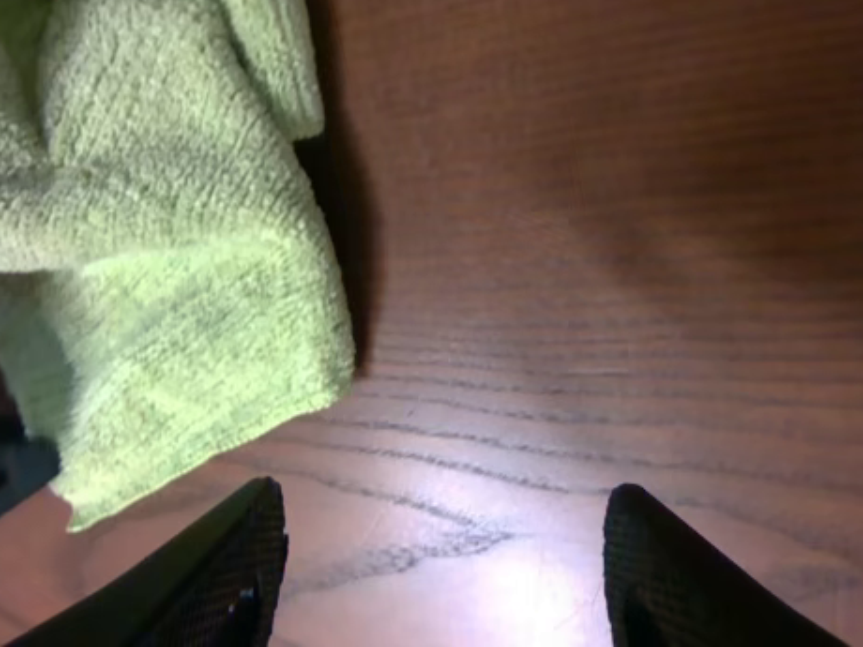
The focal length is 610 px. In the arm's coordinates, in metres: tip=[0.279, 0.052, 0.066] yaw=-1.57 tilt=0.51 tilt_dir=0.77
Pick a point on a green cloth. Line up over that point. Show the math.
Green cloth: pixel (104, 94)
Going straight down, the gripper lands at: (550, 414)
Error right in the image ≈ -0.128 m
Error up in the image ≈ 0.091 m
Image right, in the arm's axes = (cos(yaw), sin(yaw)) = (cos(-1.57), sin(-1.57)) = (0.001, -1.000)
Image up, in the arm's axes = (-sin(yaw), cos(yaw)) = (1.000, 0.001)
Move = error right × image right + error up × image up = -0.128 × (0.001, -1.000) + 0.091 × (1.000, 0.001) = (0.091, 0.128) m
Target = tip + move = (0.279, 0.052) + (0.091, 0.128) = (0.370, 0.180) m
Distance to move = √(0.091² + 0.128²) = 0.157 m
Lined up before moving (within 0.02 m)? 0.157 ≥ 0.02, so no
